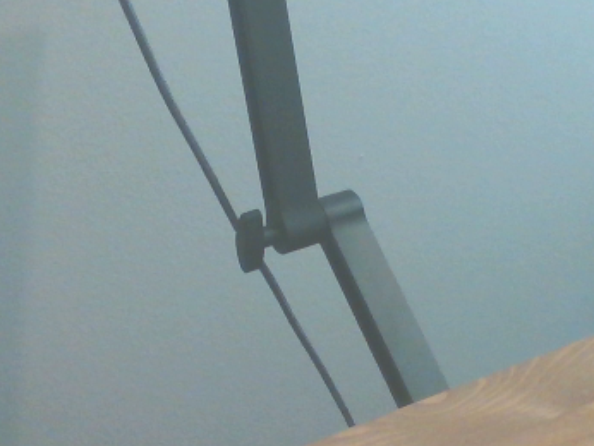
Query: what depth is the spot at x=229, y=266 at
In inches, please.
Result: 30.9 inches.
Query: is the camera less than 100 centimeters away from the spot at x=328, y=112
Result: Yes.
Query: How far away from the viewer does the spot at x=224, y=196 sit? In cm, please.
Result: 61.7 centimeters.
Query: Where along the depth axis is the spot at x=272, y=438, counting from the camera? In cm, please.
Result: 87.7 centimeters.
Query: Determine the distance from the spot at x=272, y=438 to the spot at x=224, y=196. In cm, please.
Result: 32.7 centimeters.
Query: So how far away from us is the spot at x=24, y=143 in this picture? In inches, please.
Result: 26.2 inches.
